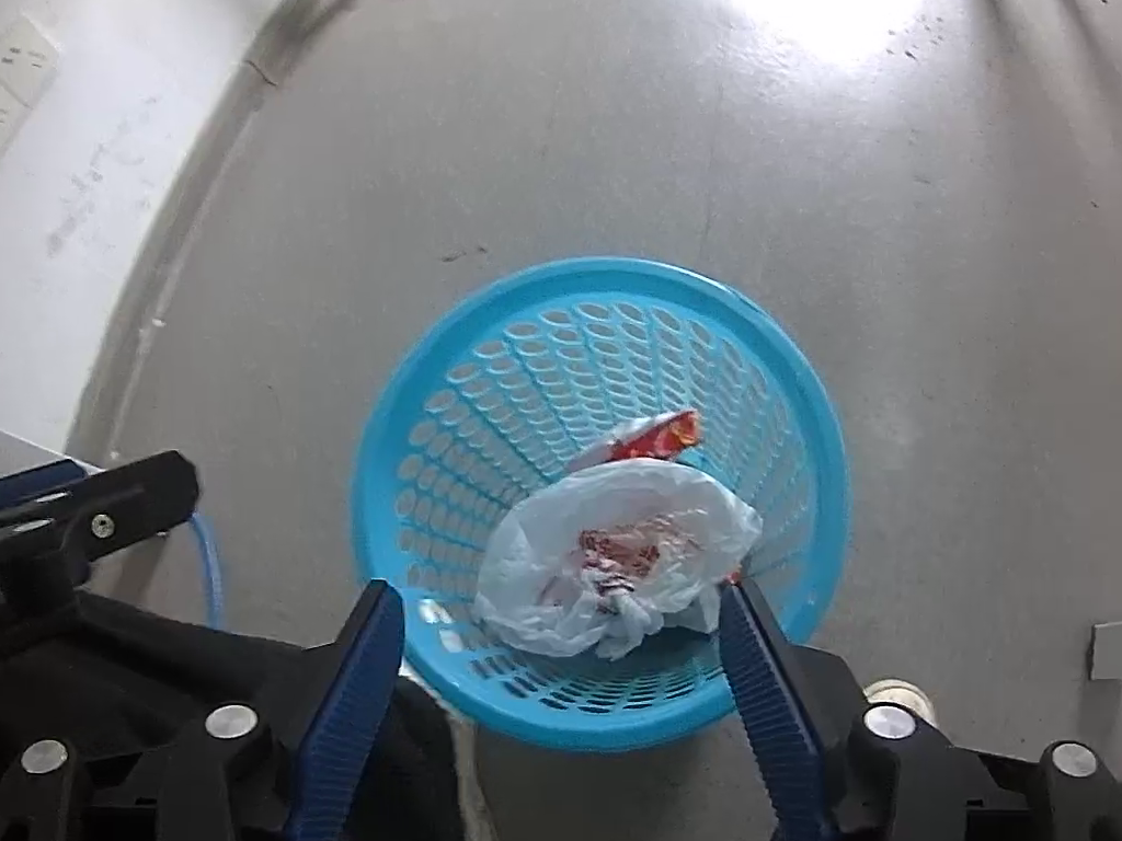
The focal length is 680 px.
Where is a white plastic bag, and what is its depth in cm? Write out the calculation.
Position in the image: (616, 554)
Edge pixels: (484, 552), (738, 563)
Apparent size = √((738 − 484)² + (563 − 552)²) = 254 px
True size ≈ 17.5 cm
Distance = focal length × true size ÷ apparent size = 680 × 17.5 ÷ 254 = 46.9 cm
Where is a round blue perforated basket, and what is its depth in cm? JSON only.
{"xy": [561, 350], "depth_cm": 45.1}
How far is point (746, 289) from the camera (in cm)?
63.5
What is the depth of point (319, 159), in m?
0.839
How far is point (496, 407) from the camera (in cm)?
46.7
